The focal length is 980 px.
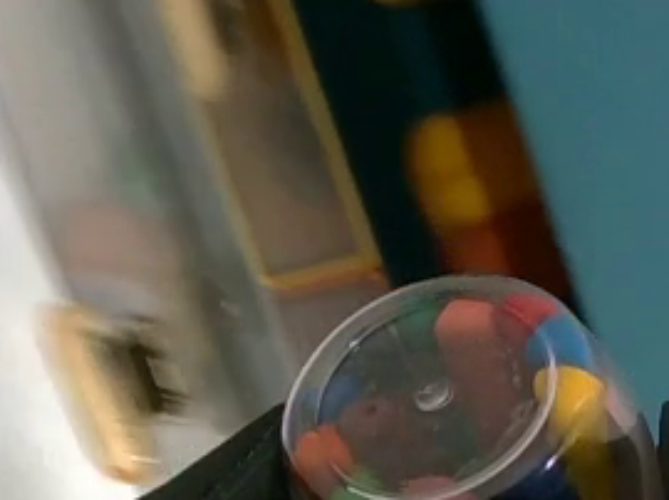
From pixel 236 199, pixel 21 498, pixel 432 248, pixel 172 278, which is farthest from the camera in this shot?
pixel 172 278

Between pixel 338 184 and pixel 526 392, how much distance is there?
0.590 feet

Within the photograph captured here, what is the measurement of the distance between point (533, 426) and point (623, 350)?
0.12m

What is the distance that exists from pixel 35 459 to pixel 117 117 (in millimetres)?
134

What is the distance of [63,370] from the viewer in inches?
8.07

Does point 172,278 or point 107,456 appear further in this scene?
point 172,278

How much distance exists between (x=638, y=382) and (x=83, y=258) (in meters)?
0.24

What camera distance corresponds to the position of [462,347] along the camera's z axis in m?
0.12

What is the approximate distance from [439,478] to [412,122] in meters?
0.20

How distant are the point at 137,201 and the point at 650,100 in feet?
0.77

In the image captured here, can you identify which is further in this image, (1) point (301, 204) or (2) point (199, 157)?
(2) point (199, 157)

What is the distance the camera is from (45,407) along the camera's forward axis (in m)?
0.39

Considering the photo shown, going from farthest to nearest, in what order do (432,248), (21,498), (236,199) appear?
(21,498) → (236,199) → (432,248)

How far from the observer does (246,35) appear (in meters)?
0.30

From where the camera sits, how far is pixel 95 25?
0.40m

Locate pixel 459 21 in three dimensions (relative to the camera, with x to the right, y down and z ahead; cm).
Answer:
(4.0, -7.3, 31.3)

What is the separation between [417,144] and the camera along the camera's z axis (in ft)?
0.97

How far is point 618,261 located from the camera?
0.23 m

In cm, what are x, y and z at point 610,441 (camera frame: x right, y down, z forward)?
(3.4, 2.4, 11.6)

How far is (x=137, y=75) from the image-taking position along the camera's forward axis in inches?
14.90

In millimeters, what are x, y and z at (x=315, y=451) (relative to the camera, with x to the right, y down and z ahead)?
(-2, 25, 123)

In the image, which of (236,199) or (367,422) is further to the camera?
(236,199)

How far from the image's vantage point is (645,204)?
239mm
